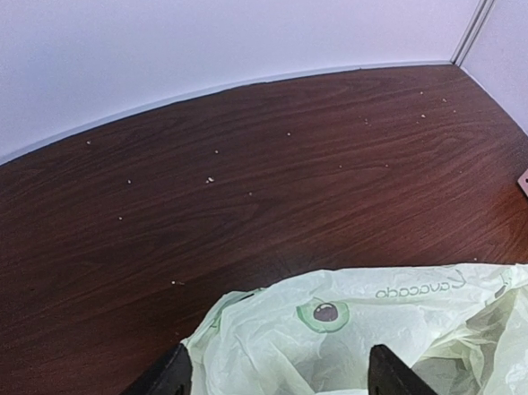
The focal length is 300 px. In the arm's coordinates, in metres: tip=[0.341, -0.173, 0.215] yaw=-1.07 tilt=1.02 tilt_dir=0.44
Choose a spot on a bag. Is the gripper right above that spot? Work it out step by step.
Bag: pixel (281, 347)
Going straight down, the gripper lands at: (260, 374)
Gap right in the picture: about 0.018 m
Gap up in the picture: about 0.024 m
Picture right, in the arm's axes = (cos(yaw), sin(yaw)) = (cos(-1.07), sin(-1.07)) = (0.480, -0.877)
Picture up, in the arm's axes = (-sin(yaw), cos(yaw)) = (0.877, 0.480)
Move = gap right * picture right + gap up * picture up = 0.018 * (0.480, -0.877) + 0.024 * (0.877, 0.480) = (0.030, -0.004) m
Target = tip + move = (0.341, -0.173) + (0.030, -0.004) = (0.371, -0.177) m
Length of the move = sqrt(0.030^2 + (-0.004)^2) = 0.030 m
Lined up (within 0.02 m)? 0.030 >= 0.02, so no
